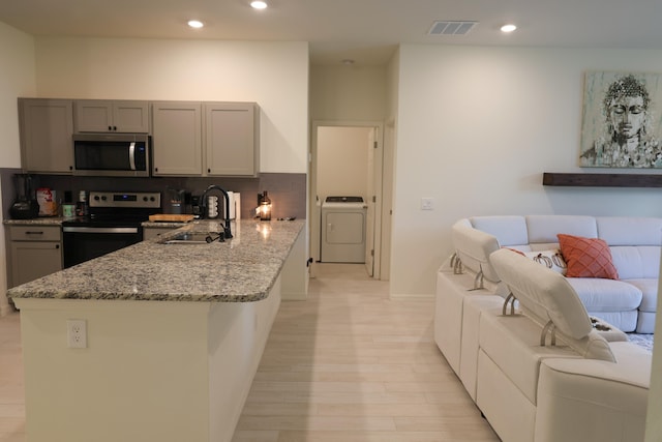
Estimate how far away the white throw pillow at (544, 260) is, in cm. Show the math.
Edge pixels: (520, 252), (566, 273)
Actual size ≈ 44.4 cm
Size in the image = √((566 - 520)² + (273 - 252)²) = 51 px
Focal length ≈ 420 px
Depth = focal length · actual size / size in the image = 420 · 44.4 / 51 = 365.6 cm
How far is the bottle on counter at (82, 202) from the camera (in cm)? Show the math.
Edge pixels: (82, 190), (81, 217)
Actual size ≈ 27.6 cm
Size in the image = √((82 - 81)² + (217 - 190)²) = 27 px
Depth = focal length · actual size / size in the image = 420 · 27.6 / 27 = 429.3 cm
